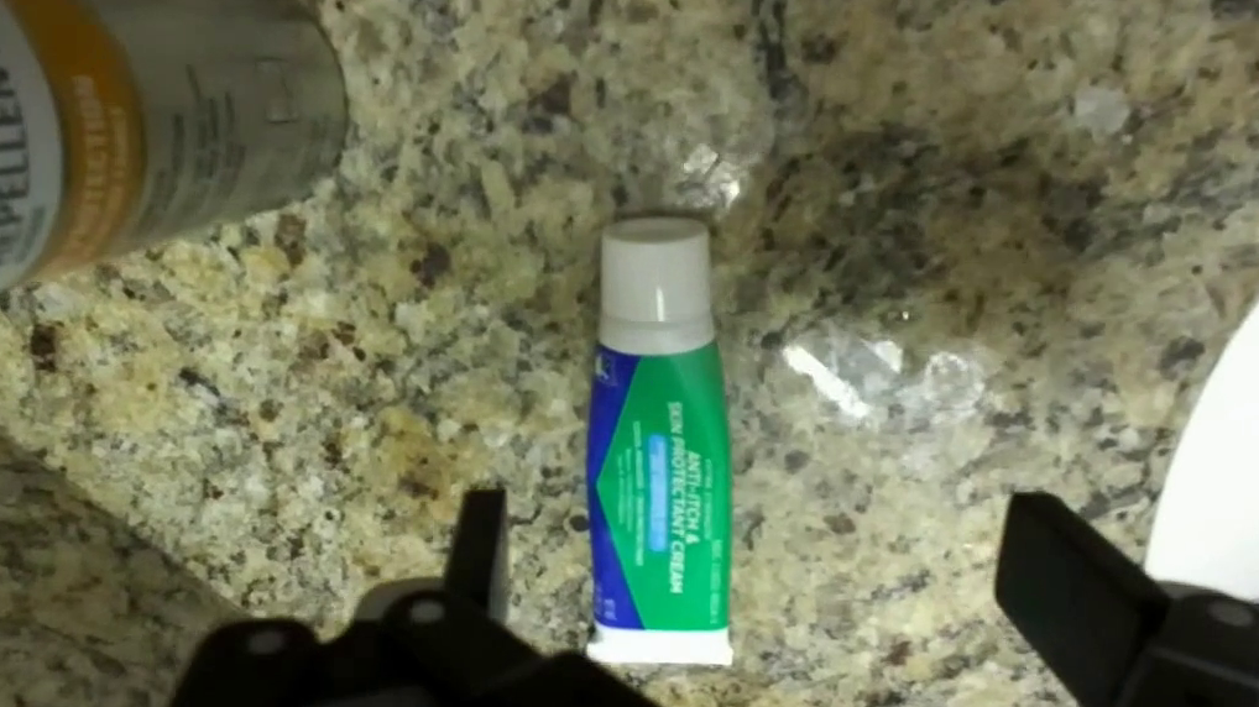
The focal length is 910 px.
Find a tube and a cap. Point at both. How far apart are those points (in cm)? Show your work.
Tube: pixel (659, 476), depth: about 20.4 cm
Cap: pixel (654, 247), depth: about 18.4 cm
Difference in the image plane: about 4.8 cm
Depth difference = 20.4 - 18.4 = 2.0 cm
Straight-line distance = sqrt(difference in the image plane^2 + depth difference^2) = sqrt(4.8^2 + 2.0^2) = 5.2 cm
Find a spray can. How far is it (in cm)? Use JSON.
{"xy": [61, 111], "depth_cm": 11.8}
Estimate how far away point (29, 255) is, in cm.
12.1
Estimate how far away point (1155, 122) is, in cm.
17.6
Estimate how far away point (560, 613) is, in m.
0.24
